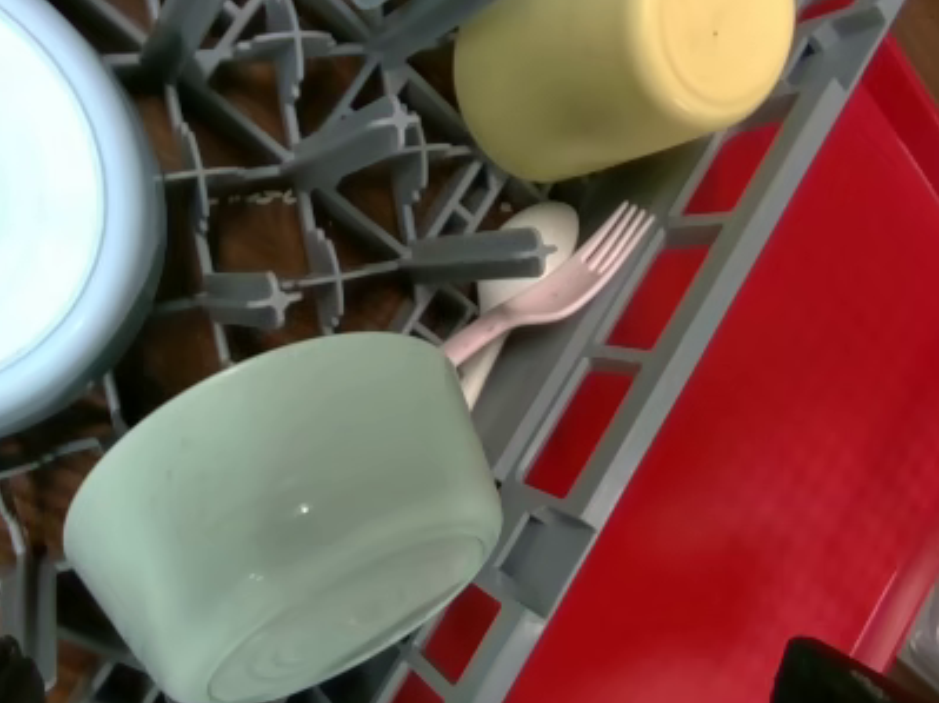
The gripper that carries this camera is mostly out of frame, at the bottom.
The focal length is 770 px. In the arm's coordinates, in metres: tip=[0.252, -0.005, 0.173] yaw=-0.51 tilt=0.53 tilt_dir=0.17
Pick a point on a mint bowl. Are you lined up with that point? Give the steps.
Mint bowl: at (290, 534)
Where the gripper would land: (251, 517)
Error right in the picture ~ 0.008 m
Error up in the picture ~ -0.005 m
Picture right, in the arm's axes = (cos(yaw), sin(yaw)) = (cos(-0.51), sin(-0.51)) = (0.873, -0.488)
Picture up, in the arm's axes = (-sin(yaw), cos(yaw)) = (0.488, 0.873)
Move = error right * picture right + error up * picture up = 0.008 * (0.873, -0.488) + (-0.005) * (0.488, 0.873) = (0.005, -0.008) m
Target = tip + move = (0.252, -0.005) + (0.005, -0.008) = (0.257, -0.013) m
Length of the move = sqrt(0.005**2 + (-0.008)**2) = 0.009 m
Lined up (within 0.02 m)? 0.009 < 0.02, so yes
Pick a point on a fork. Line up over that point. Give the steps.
Fork: at (598, 250)
Where the gripper would land: (251, 517)
Error right in the picture ~ 0.131 m
Error up in the picture ~ 0.065 m
Picture right, in the arm's axes = (cos(yaw), sin(yaw)) = (cos(-0.51), sin(-0.51)) = (0.873, -0.488)
Picture up, in the arm's axes = (-sin(yaw), cos(yaw)) = (0.488, 0.873)
Move = error right * picture right + error up * picture up = 0.131 * (0.873, -0.488) + 0.065 * (0.488, 0.873) = (0.146, -0.007) m
Target = tip + move = (0.252, -0.005) + (0.146, -0.007) = (0.398, -0.012) m
Length of the move = sqrt(0.146**2 + (-0.007)**2) = 0.146 m
Already lined up (within 0.02 m)? 0.146 >= 0.02, so no
